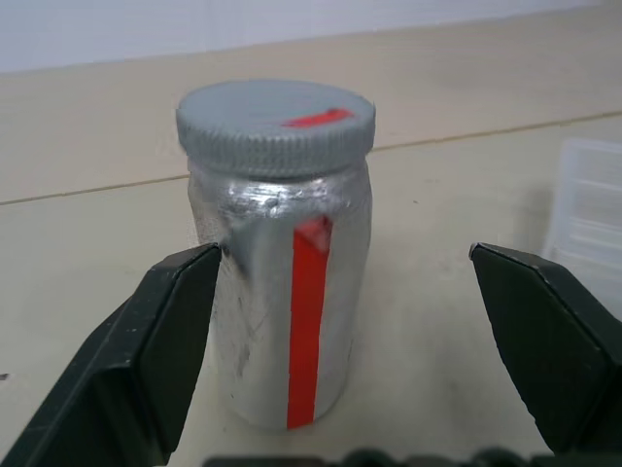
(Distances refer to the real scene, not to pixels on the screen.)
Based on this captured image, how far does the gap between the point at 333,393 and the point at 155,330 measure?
0.098 m

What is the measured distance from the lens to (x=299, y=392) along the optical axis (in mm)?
129

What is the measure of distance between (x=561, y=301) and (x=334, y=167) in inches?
2.14

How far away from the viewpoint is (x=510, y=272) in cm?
8.6

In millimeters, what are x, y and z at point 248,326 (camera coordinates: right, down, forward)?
(-19, 27, 112)

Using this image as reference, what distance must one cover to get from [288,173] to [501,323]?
61 mm

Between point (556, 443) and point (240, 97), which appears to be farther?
point (240, 97)

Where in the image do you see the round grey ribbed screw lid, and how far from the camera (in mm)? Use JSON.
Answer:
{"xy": [274, 125], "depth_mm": 89}

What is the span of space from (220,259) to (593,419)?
0.085 metres

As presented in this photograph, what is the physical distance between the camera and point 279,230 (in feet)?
0.303

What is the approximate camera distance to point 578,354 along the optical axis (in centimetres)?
6.4

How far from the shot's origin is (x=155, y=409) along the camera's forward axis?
0.206ft

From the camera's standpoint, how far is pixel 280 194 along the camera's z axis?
0.091 m

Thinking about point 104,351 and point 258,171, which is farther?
point 258,171

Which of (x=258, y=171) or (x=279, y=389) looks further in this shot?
(x=279, y=389)

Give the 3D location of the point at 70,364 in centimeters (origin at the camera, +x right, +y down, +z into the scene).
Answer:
(-3.8, 2.0, 6.0)

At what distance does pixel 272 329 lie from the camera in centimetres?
11.0

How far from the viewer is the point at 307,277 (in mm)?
102
